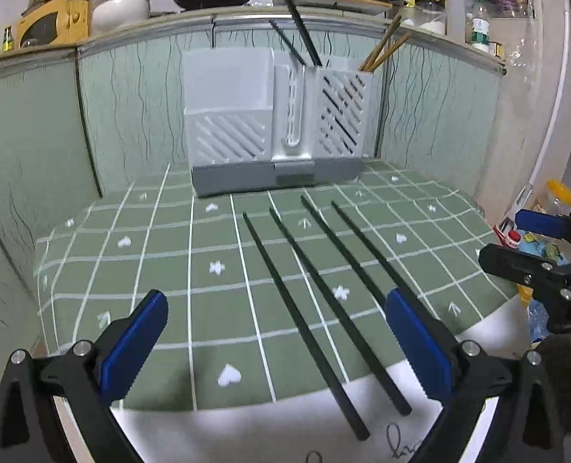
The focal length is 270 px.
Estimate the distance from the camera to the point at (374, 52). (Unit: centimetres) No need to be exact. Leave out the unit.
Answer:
27
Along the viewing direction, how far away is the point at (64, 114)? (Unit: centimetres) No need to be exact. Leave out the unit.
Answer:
51
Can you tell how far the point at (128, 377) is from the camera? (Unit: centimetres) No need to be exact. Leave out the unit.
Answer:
7
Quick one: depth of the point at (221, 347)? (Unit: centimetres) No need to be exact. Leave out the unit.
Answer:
16
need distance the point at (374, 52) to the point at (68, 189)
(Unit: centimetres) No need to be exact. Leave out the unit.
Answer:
83
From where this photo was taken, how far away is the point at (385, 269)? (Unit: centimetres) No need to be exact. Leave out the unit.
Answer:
23
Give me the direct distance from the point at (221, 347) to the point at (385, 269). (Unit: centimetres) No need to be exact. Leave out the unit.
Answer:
16
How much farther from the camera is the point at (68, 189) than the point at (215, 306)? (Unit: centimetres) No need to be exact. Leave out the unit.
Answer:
40
